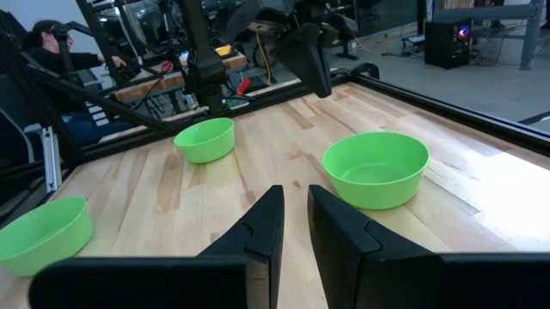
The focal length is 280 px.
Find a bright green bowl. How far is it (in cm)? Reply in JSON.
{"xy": [201, 146], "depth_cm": 49.3}
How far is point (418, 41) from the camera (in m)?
3.613
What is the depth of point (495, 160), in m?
0.340
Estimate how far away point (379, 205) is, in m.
0.307
